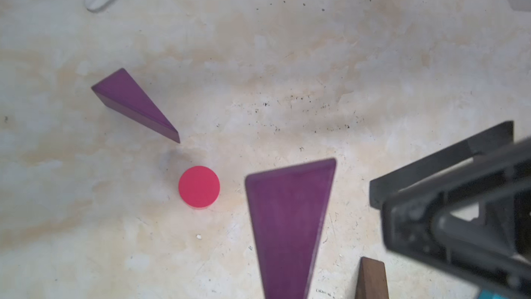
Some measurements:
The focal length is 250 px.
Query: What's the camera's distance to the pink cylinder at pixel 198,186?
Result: Roughly 18.7 centimeters.
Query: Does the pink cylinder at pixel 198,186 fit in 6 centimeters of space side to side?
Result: Yes.
